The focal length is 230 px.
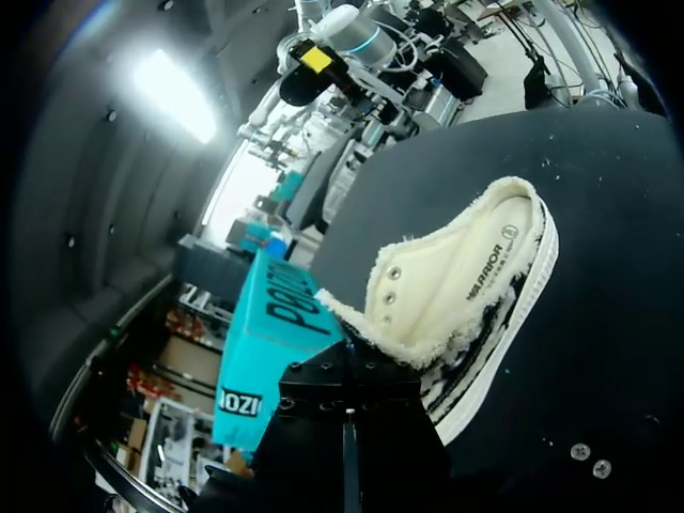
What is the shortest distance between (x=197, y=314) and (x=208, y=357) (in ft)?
2.512

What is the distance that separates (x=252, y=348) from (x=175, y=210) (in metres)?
5.384

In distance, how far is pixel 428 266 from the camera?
0.498 ft

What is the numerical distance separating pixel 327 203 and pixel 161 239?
4.705 m

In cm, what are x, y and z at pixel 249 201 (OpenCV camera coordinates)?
(-242.0, -149.3, 479.6)

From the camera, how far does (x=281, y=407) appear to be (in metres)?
0.071

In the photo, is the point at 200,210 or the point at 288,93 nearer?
the point at 288,93

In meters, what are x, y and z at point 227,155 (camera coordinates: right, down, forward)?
(-2.983, -2.607, 4.329)

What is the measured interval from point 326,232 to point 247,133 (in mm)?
1061

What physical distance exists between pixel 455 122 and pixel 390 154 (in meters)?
1.679

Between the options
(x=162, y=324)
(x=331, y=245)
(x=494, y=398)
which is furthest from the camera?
(x=162, y=324)

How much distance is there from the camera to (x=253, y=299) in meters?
0.303

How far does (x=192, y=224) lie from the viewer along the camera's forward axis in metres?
4.693

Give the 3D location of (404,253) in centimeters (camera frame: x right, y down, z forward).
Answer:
(3.5, -0.7, 14.8)

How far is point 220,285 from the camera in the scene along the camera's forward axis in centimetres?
151.6

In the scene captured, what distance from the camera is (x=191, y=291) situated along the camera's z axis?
3175 millimetres

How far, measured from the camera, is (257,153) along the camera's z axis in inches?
68.73

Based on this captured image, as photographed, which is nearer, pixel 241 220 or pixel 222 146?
pixel 241 220

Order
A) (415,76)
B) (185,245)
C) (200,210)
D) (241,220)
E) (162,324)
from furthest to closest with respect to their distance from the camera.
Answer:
1. (200,210)
2. (162,324)
3. (415,76)
4. (241,220)
5. (185,245)

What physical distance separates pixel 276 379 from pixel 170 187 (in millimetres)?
4929

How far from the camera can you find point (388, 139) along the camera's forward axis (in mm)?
2828

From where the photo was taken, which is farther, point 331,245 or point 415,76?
point 415,76

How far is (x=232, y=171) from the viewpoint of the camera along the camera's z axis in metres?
4.457
